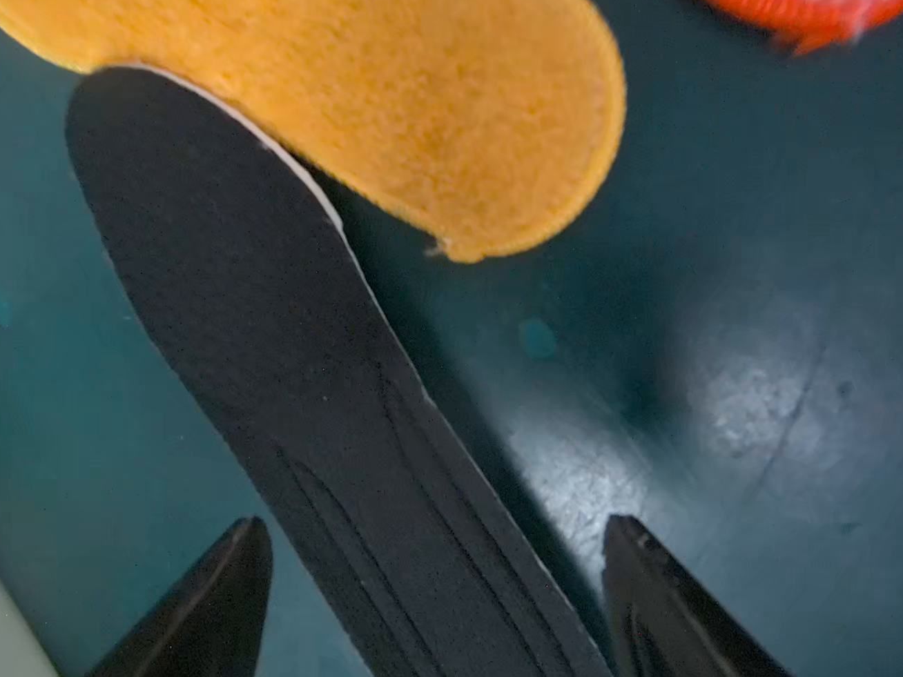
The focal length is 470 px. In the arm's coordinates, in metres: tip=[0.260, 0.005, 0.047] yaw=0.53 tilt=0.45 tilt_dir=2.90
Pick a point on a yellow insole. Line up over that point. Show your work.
Yellow insole: at (412, 53)
Going straight down, the gripper lands at: (461, 470)
Offset right in the image ≈ -0.014 m
Offset up in the image ≈ 0.100 m
Image right, in the arm's axes = (cos(yaw), sin(yaw)) = (cos(0.53), sin(0.53)) = (0.863, 0.506)
Image up, in the arm's axes = (-sin(yaw), cos(yaw)) = (-0.506, 0.863)
Move = offset right * image right + offset up * image up = -0.014 * (0.863, 0.506) + 0.100 * (-0.506, 0.863) = (-0.063, 0.079) m
Goal = tip + move = (0.260, 0.005) + (-0.063, 0.079) = (0.197, 0.084) m
Length of the move = sqrt((-0.063)^2 + 0.079^2) = 0.101 m
Lined up already (within 0.02 m)? 0.101 >= 0.02, so no
